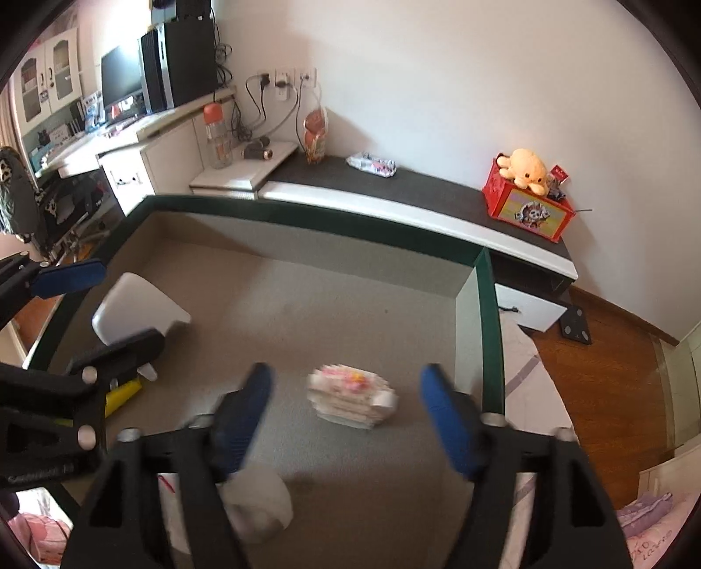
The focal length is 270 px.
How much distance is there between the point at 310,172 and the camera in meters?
0.923

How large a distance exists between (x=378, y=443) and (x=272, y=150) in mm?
1116

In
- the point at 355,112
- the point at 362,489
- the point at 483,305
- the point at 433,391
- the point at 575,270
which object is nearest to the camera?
the point at 433,391

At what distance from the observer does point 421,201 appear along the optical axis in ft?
2.770

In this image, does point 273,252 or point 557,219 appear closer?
point 273,252

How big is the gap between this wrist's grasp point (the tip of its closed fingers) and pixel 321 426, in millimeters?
39

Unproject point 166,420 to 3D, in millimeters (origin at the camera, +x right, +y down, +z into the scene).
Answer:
(-112, 75, 130)

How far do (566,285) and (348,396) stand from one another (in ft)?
3.416

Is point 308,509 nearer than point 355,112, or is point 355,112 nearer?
point 308,509

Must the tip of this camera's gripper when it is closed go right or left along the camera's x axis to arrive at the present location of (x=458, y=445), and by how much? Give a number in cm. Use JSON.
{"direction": "right", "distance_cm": 3.5}

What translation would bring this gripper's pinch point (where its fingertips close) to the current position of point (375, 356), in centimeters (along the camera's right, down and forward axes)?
(1.8, 0.0, 3.9)

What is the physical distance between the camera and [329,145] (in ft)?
3.283

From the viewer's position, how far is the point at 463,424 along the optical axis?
2.83 inches

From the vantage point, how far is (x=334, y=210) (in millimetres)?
168

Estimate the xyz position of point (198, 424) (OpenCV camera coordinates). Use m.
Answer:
(-0.045, 0.038, 0.068)

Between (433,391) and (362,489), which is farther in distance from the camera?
(362,489)

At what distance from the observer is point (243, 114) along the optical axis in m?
0.918

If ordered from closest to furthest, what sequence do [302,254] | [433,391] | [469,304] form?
[433,391]
[469,304]
[302,254]

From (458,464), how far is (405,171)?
1.085 metres

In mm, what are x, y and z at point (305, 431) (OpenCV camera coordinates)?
(-22, 73, 138)

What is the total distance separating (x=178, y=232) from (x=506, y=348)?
292 millimetres

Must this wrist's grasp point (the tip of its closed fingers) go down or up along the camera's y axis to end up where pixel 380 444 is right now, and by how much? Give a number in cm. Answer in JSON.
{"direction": "down", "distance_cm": 4.5}

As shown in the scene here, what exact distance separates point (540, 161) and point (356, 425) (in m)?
0.988

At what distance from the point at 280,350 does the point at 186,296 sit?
9.2 centimetres

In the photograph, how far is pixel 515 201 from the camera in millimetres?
754

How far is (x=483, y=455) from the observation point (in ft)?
0.198

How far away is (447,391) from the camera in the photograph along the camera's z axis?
0.090 m
